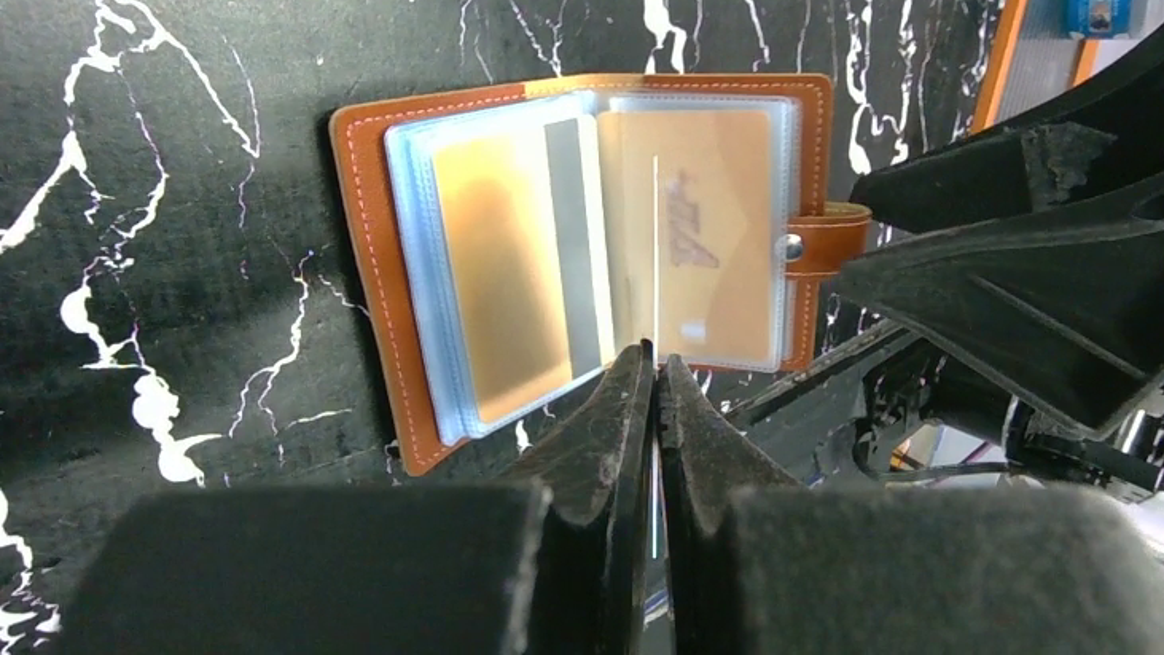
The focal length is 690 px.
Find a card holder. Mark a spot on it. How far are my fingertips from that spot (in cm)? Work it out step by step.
Where the fingertips would meet: pixel (651, 361), depth ≈ 14.9 cm
Card holder: pixel (537, 188), depth ≈ 20.0 cm
Ahead = object depth - fingertip depth = 20.0 - 14.9 = 5.1 cm
Right of the fingertips ≈ -3.4 cm
Down from the fingertips ≈ -4.4 cm
Distance = √(ahead² + right² + down²) = √(5.1² + (-3.4)² + (-4.4)²) = 7.5 cm
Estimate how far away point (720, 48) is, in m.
0.260
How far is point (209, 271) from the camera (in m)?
0.155
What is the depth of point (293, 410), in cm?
17.7
